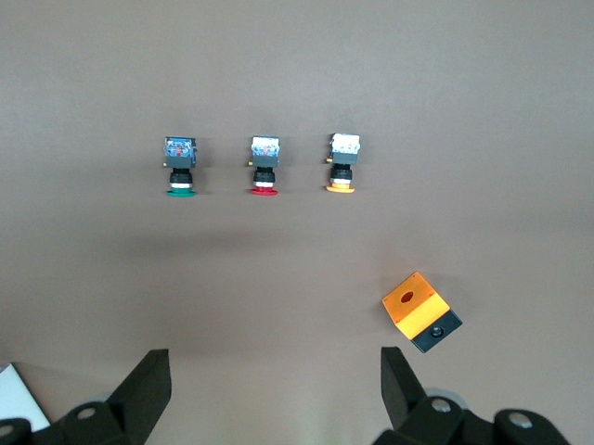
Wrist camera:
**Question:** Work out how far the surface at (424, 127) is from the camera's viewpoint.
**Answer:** about 49.3 centimeters

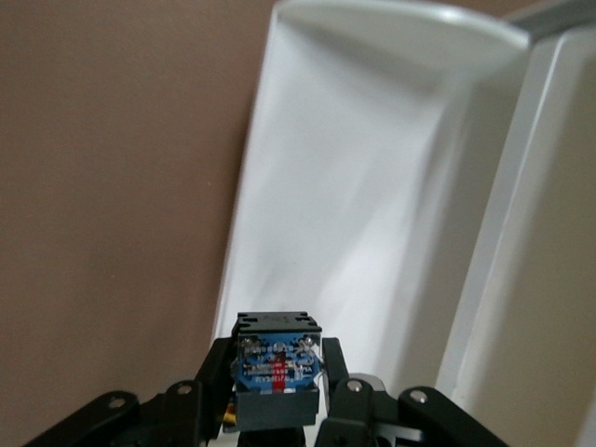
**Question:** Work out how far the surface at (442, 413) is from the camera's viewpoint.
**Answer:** about 10.0 centimeters

